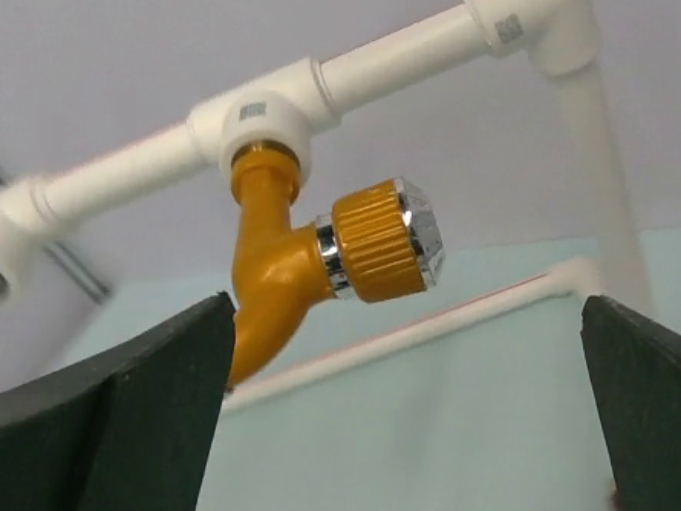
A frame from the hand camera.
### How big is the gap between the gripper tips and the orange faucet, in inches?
2.0

